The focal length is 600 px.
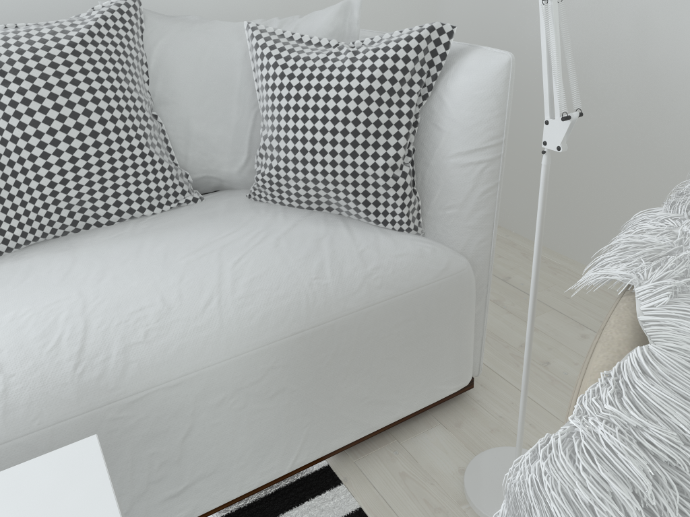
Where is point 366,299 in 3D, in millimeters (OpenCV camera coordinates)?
(41, 77, 1110)

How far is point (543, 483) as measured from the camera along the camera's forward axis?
0.40 metres

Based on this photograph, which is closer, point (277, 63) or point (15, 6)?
point (277, 63)

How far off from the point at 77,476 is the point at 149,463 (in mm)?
419

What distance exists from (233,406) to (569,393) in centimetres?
81

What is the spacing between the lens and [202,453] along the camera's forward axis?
103cm

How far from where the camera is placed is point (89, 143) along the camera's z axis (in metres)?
1.19

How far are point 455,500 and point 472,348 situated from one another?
32 centimetres

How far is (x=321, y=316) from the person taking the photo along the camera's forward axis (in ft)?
3.51

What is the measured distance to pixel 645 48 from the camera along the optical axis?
1545 mm

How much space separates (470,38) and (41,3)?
1.34m

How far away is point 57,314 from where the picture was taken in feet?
3.20

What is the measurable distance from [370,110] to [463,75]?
0.62ft

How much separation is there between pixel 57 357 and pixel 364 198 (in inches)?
25.2

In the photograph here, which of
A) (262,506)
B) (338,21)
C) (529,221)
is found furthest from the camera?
(529,221)

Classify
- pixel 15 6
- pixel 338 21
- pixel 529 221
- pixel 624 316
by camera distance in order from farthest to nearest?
pixel 529 221 > pixel 15 6 > pixel 338 21 > pixel 624 316

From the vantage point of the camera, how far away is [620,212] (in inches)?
69.0

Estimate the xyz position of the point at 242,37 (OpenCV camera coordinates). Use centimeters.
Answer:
(-24, -52, 139)

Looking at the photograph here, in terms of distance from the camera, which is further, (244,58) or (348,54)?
(244,58)

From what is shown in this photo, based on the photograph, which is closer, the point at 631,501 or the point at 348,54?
the point at 631,501

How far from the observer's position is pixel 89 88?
1.21 meters

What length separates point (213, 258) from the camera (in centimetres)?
111

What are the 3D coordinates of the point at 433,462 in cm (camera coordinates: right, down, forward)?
(18, 42, 124)
